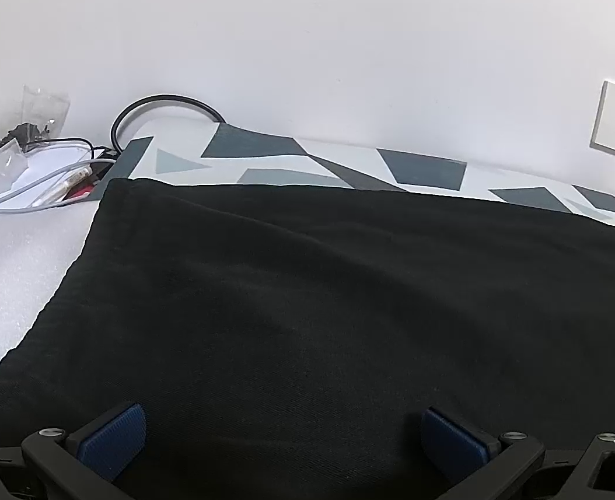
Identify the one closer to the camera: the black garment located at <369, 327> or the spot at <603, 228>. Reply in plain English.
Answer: Looking at the black garment located at <369, 327> and the spot at <603, 228>, the camera sits closer to the black garment located at <369, 327>.
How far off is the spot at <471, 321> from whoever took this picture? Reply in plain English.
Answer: The spot at <471, 321> lies at roughly 18.9 cm from the camera.
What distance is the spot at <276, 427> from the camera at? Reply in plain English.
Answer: The spot at <276, 427> sits 13.2 cm from the camera.
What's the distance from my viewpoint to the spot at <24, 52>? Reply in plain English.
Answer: In this image, the depth of the spot at <24, 52> is roughly 42.7 cm.
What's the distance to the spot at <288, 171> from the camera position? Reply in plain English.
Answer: The spot at <288, 171> has a depth from the camera of 39.6 cm.
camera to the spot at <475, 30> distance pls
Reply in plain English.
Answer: Along the camera's viewing axis, the spot at <475, 30> is 42.8 cm out.
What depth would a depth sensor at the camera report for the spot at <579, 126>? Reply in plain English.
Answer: The range from the camera to the spot at <579, 126> is 47.3 cm.
